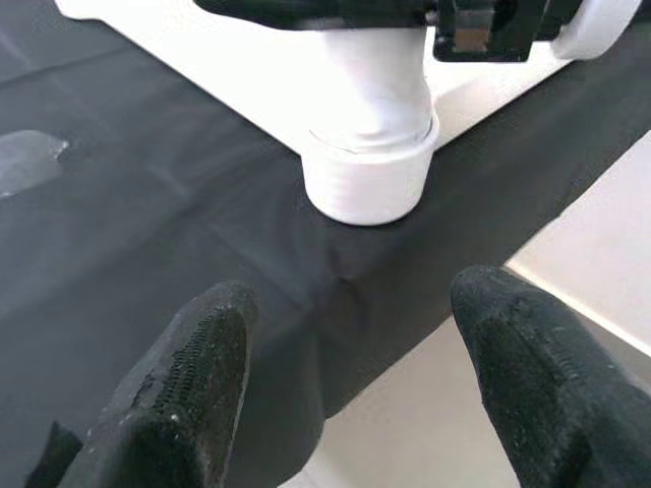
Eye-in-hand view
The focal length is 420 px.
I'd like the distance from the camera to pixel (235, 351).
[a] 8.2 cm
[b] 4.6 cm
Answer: [a]
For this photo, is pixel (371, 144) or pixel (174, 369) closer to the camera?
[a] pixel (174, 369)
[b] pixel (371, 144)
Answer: [a]
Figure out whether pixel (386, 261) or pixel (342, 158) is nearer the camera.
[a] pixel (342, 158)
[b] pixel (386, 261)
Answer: [a]
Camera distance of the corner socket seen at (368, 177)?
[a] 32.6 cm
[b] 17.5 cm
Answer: [b]
